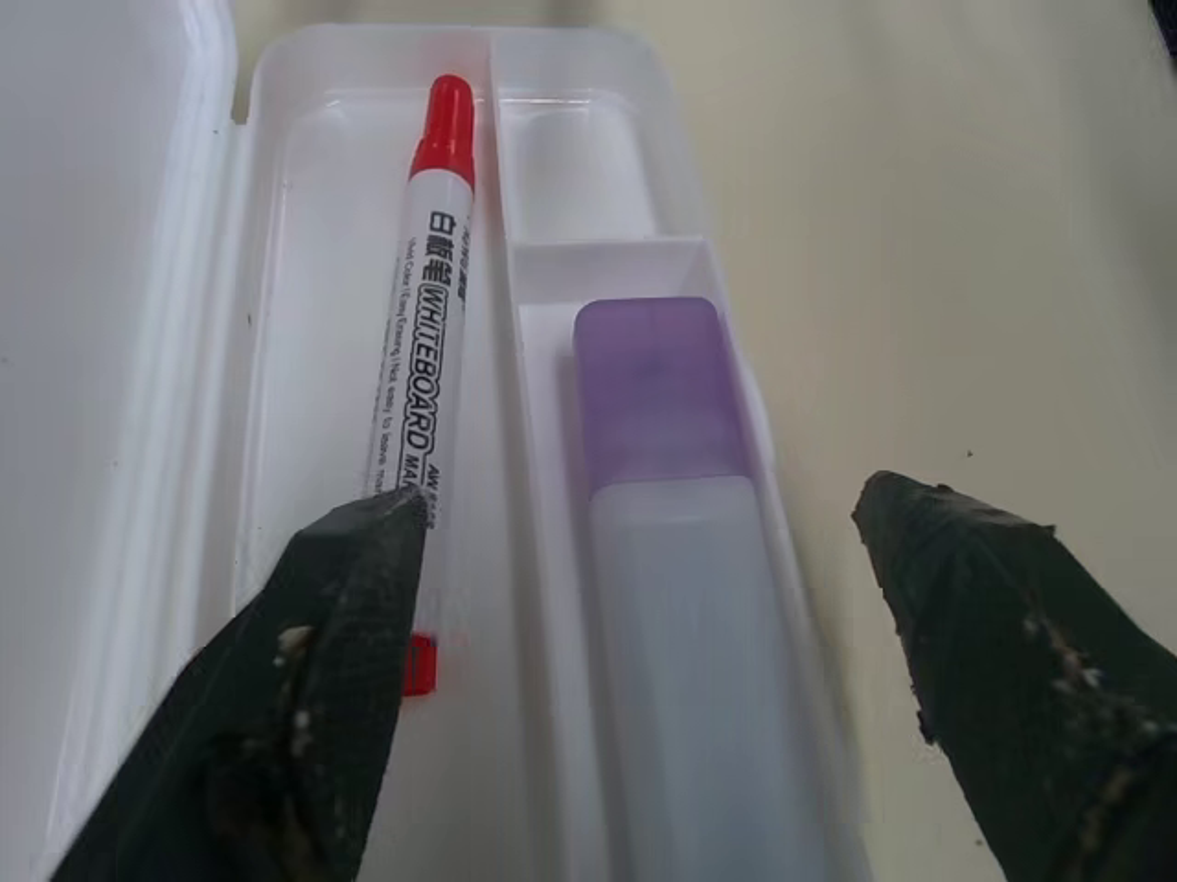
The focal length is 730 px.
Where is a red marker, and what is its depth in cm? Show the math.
Pixel: (427, 316)
Opposite edges: (380, 381), (457, 387)
Size in pixels = sqrt((457 - 380)**2 + (387 - 381)**2) = 77 px
True size ~ 1.4 cm
Depth = focal length * true size / size in pixels = 730 * 1.4 / 77 = 13.3 cm
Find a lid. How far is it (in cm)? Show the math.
Pixel: (659, 412)
Opposite edges: (580, 397), (732, 382)
Size in pixels = sqrt((732 - 580)**2 + (397 - 382)**2) = 153 px
True size ~ 2.6 cm
Depth = focal length * true size / size in pixels = 730 * 2.6 / 153 = 12.4 cm
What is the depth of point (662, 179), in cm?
17.5
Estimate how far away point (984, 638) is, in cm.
7.4
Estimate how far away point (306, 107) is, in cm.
16.8
